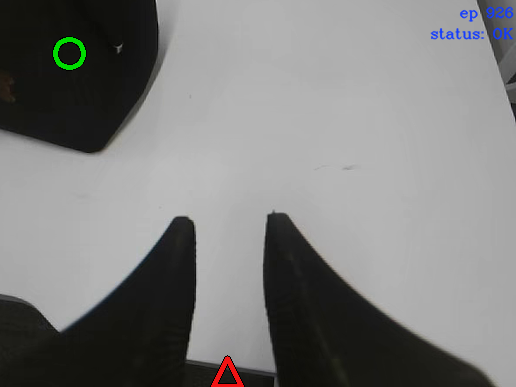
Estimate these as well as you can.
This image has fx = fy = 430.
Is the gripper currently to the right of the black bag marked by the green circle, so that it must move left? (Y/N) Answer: Y.
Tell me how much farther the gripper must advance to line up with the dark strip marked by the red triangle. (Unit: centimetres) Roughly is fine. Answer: 12 centimeters.
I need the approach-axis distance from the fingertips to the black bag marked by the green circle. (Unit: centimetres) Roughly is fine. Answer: 24 centimeters.
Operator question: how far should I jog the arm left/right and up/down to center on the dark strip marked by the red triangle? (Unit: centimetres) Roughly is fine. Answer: 0 centimeters to the left and 20 centimeters down.
